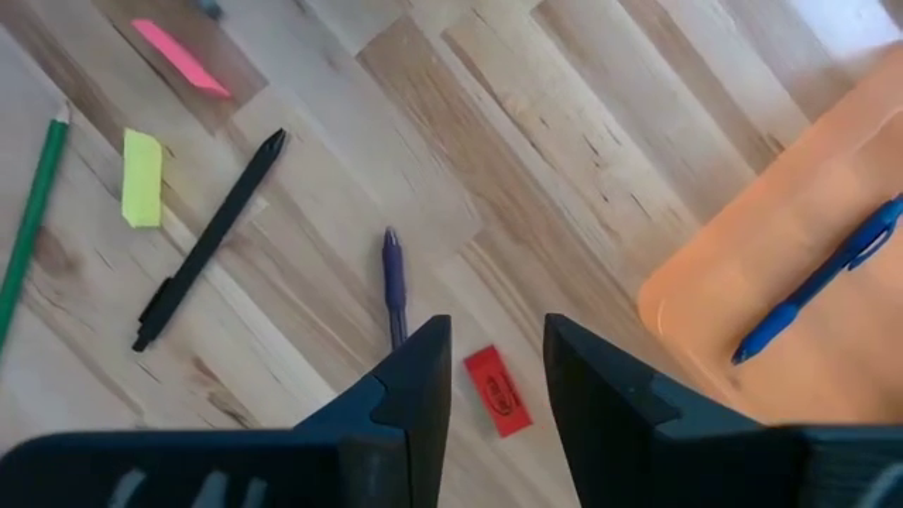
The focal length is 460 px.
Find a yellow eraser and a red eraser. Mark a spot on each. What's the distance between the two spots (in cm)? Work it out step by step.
Yellow eraser: at (143, 175), depth ≈ 23.8 cm
Red eraser: at (497, 391), depth ≈ 25.9 cm
Difference in the image plane ≈ 22.2 cm
Depth difference = 25.9 - 23.8 = 2.1 cm
Straight-line distance = √(difference in the image plane² + depth difference²) = √(22.2² + 2.1²) = 22.3 cm
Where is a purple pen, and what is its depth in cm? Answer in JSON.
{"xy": [397, 288], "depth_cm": 25.3}
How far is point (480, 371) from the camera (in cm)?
26.0
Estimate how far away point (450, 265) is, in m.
0.260
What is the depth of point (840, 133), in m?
0.266
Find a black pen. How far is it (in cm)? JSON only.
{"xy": [213, 240], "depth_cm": 24.9}
